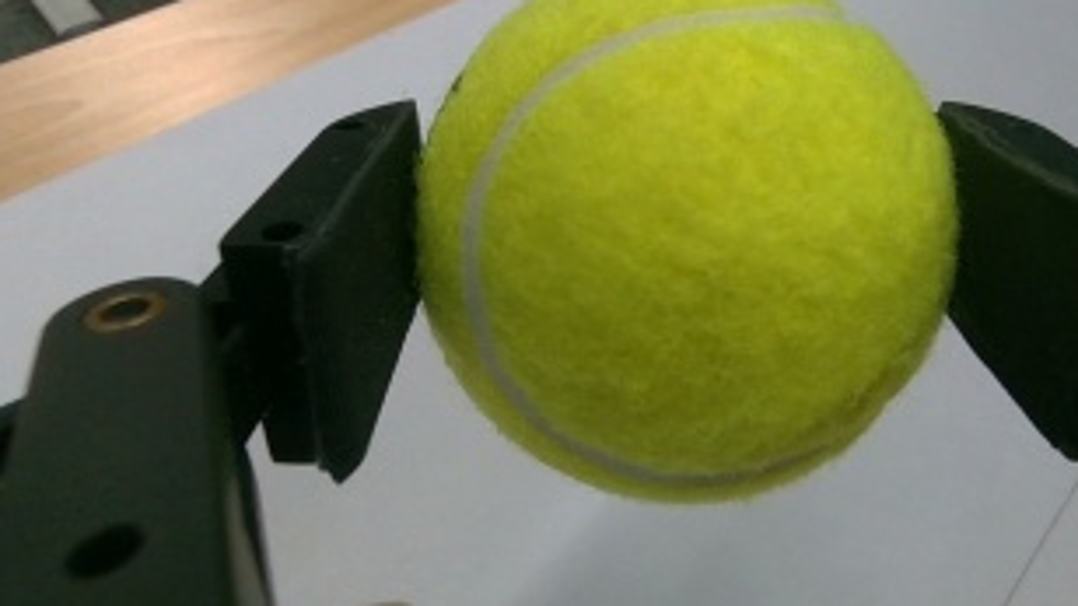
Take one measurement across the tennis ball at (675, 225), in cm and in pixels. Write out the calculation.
True size ≈ 6.5 cm
Opposite edges: (421, 225), (957, 225)
Size in pixels = 957 - 421 = 536 px
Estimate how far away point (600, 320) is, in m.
0.081
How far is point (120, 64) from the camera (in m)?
0.329
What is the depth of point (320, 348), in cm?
7.7
